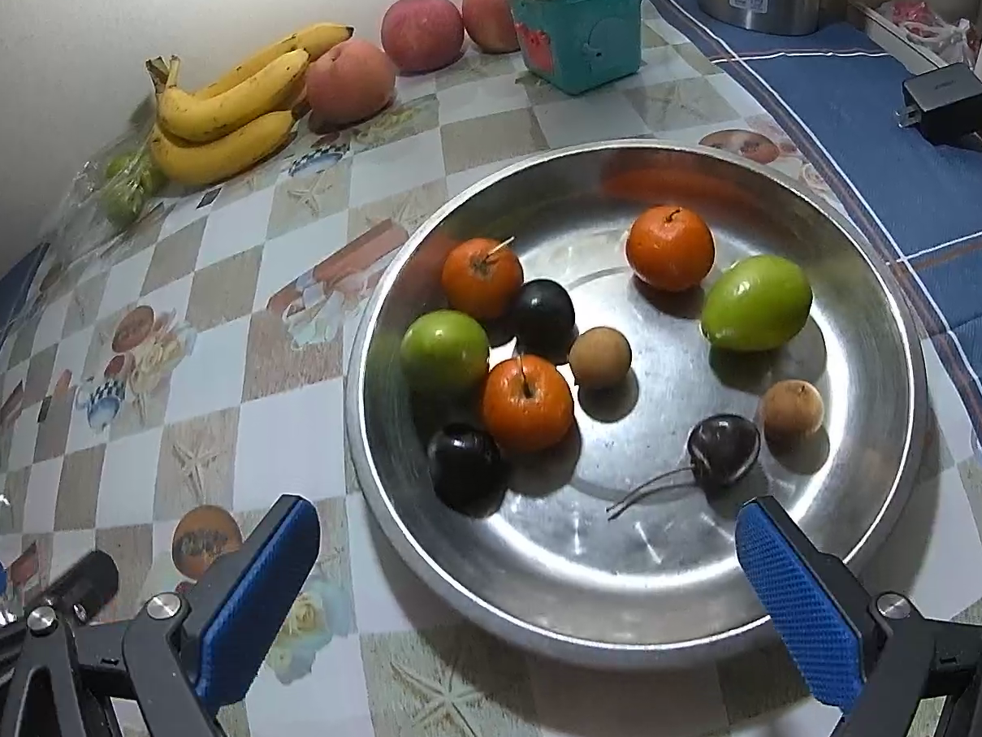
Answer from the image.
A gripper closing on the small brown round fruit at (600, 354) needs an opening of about 0.025 meters.
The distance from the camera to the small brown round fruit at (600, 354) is 0.191 meters.
